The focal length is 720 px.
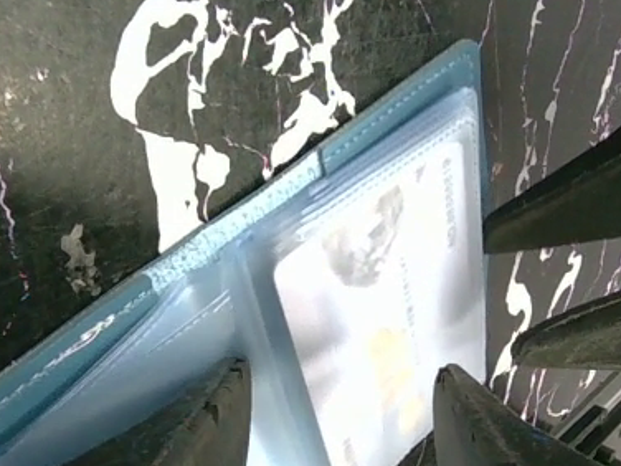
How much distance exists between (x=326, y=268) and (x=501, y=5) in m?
0.087

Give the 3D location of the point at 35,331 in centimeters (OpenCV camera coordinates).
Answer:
(-4.4, 1.6, 11.5)

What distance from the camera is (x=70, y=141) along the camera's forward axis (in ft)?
0.359

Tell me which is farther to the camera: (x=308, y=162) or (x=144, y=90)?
(x=308, y=162)

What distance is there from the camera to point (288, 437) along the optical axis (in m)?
0.167

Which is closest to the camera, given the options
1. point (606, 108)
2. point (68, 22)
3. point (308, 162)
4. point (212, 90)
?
point (68, 22)

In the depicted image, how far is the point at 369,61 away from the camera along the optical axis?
0.502 feet

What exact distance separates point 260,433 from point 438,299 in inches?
2.29

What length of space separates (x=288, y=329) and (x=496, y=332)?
13.0 cm

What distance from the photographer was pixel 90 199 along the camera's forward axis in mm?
115

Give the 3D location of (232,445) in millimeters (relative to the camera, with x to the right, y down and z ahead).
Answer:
(-14, 37, 123)

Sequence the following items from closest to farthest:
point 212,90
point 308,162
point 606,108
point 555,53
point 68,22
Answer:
point 68,22 → point 212,90 → point 308,162 → point 555,53 → point 606,108

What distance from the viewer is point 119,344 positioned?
0.411 ft

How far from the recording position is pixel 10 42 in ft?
0.324

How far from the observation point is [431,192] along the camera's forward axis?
0.543ft

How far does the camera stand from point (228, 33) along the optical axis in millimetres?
125

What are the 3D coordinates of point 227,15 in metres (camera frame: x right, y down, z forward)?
(-0.014, -0.036, 0.123)

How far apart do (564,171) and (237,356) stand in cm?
9.5

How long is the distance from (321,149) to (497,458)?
0.258ft

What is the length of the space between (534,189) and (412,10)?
0.187ft

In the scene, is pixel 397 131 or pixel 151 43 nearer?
pixel 151 43

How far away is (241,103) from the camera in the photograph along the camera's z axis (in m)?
0.131

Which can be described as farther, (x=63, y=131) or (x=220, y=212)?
(x=220, y=212)
